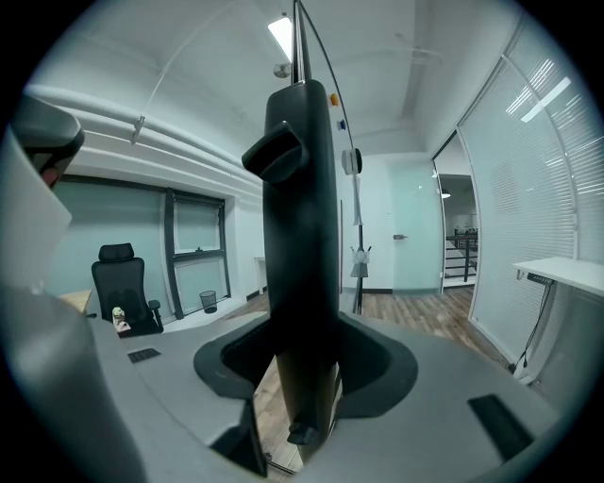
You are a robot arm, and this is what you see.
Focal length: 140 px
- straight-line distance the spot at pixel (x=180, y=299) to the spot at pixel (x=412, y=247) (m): 3.78
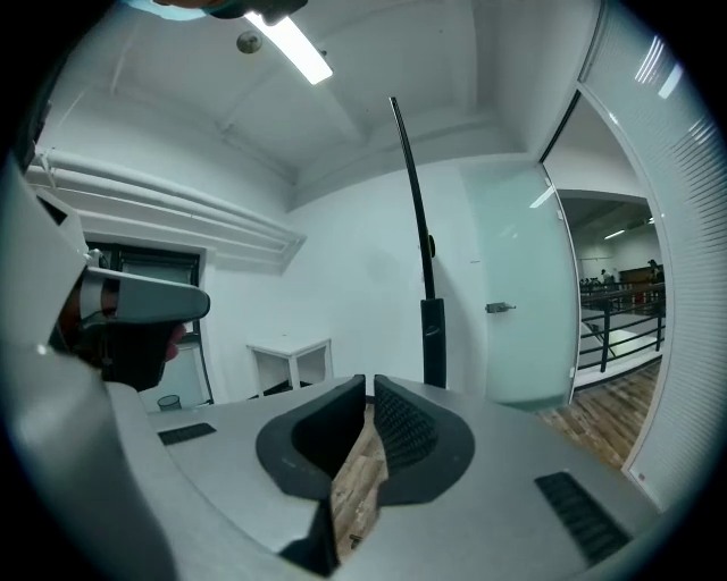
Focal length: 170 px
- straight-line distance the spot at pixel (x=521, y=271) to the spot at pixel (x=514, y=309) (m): 0.34
